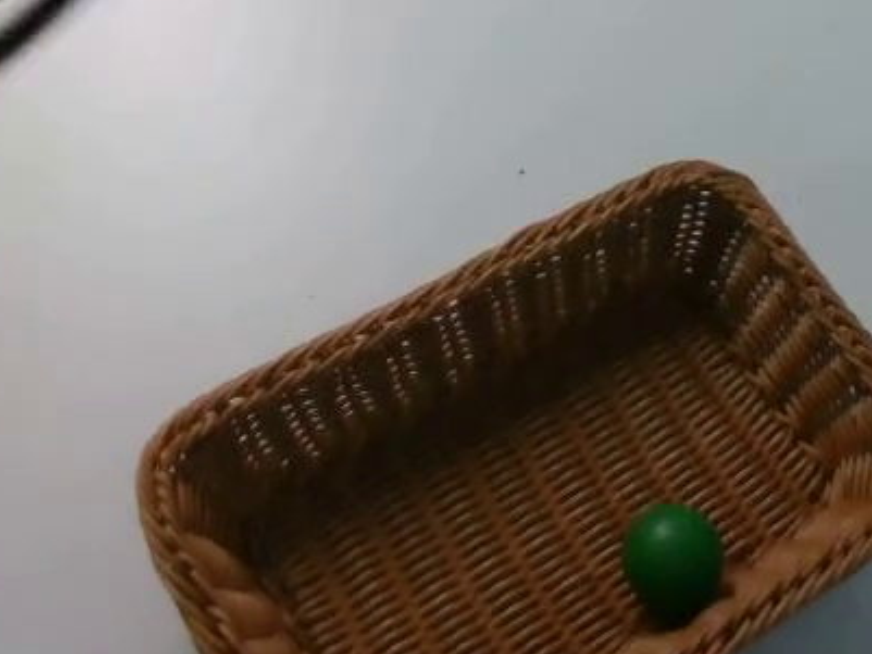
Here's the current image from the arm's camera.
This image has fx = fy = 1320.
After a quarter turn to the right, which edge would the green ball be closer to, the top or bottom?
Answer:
bottom
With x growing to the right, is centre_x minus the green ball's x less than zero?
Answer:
yes
